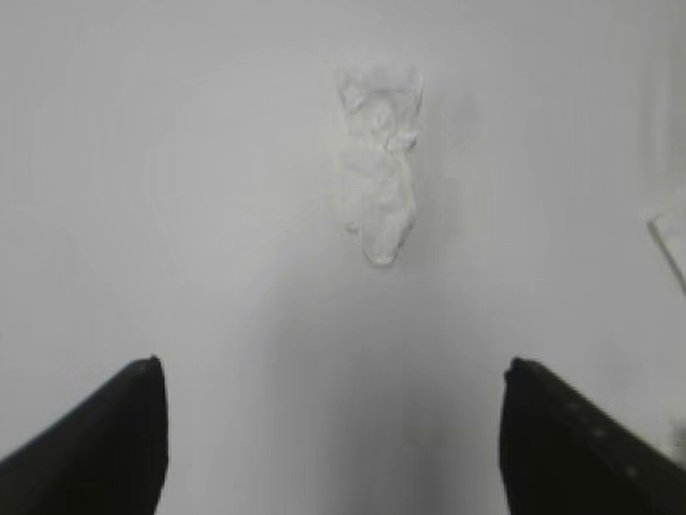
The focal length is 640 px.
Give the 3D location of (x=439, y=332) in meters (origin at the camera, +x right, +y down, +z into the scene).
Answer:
(0.050, 0.039, 0.343)

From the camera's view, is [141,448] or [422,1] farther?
[422,1]

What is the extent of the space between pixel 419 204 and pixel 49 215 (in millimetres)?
197

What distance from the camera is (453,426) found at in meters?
0.34

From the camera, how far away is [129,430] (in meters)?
0.10

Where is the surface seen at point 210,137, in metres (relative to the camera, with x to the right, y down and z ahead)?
(-0.071, -0.064, 0.343)

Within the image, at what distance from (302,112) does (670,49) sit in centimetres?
19.8

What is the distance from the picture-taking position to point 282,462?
0.34 meters

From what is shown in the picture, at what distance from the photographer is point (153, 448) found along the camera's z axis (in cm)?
11.1

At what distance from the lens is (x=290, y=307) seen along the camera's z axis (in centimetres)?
34.2

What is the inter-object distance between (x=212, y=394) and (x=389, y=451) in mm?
96

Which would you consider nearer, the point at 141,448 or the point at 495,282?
the point at 141,448

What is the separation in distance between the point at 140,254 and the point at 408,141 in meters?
0.15

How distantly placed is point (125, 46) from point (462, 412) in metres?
0.26

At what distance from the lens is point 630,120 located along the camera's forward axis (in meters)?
0.35

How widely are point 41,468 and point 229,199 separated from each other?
0.27m

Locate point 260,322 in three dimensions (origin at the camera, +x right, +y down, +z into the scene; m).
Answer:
(-0.044, 0.034, 0.341)

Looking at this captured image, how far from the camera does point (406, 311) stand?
1.124ft

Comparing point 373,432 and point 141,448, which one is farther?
point 373,432

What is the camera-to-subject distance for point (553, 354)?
0.34 m

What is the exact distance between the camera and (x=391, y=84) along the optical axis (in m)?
0.32
